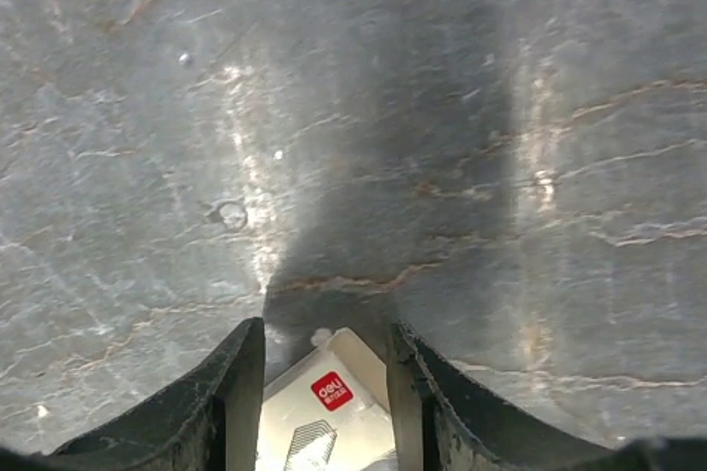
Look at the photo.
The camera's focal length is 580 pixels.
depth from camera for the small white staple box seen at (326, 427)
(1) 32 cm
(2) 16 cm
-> (2)
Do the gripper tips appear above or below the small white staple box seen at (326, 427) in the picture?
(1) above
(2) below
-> (1)
